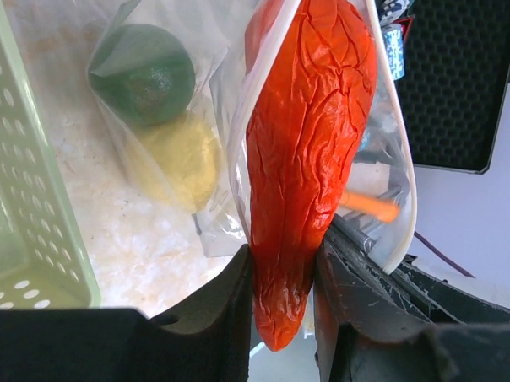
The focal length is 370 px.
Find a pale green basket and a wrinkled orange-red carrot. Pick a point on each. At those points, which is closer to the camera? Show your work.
Pale green basket: at (5, 260), depth ≈ 24.5 cm
Wrinkled orange-red carrot: at (308, 120), depth ≈ 9.9 cm
Compare the depths: 9.9 < 24.5
Closer: wrinkled orange-red carrot
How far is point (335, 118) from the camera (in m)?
0.099
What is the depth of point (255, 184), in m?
0.115
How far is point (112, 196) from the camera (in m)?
0.299
